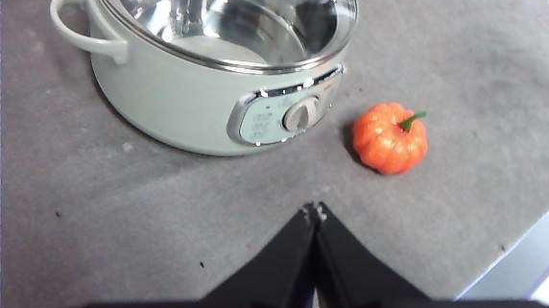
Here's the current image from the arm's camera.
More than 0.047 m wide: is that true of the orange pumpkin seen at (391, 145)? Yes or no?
Yes.
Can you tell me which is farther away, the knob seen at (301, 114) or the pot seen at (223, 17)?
The pot lies farther out.
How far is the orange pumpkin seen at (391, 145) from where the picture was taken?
Roughly 46.3 cm from the viewpoint.
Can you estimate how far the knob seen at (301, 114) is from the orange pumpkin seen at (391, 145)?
Looks like 11.2 cm.
